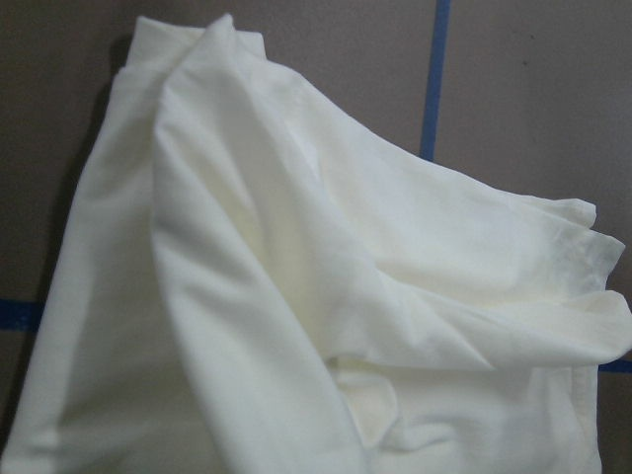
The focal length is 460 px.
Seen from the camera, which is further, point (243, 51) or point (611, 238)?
point (611, 238)

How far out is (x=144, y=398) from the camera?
16.5 cm

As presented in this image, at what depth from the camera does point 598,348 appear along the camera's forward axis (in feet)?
0.913

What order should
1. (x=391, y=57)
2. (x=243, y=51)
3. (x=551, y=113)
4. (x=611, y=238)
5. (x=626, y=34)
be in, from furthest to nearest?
(x=626, y=34)
(x=611, y=238)
(x=551, y=113)
(x=391, y=57)
(x=243, y=51)

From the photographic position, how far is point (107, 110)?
16.6 centimetres

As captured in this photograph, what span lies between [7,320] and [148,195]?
61 millimetres

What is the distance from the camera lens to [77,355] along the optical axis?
156 millimetres

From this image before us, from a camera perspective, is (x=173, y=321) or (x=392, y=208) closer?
(x=173, y=321)

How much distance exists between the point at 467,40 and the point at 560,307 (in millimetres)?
172

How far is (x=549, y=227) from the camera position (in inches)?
11.19

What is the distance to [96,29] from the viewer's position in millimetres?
167

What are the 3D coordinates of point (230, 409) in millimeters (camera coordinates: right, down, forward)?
(-28, 56, 151)

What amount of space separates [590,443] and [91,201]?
33.0 centimetres

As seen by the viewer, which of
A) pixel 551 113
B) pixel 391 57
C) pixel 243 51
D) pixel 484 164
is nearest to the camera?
pixel 243 51

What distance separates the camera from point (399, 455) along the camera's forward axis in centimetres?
21.9

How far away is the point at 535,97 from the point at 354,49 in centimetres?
14.2

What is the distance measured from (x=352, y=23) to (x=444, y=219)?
0.110m

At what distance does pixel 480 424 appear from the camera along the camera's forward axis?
24.7 centimetres

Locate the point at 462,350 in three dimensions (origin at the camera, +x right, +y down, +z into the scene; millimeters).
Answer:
(72, 54, 226)

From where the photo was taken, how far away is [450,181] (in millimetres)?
246

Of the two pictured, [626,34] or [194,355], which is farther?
[626,34]

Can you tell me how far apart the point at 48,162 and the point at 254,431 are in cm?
11.5

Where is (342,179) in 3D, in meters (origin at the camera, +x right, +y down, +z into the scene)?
(0.012, -0.028, 0.212)
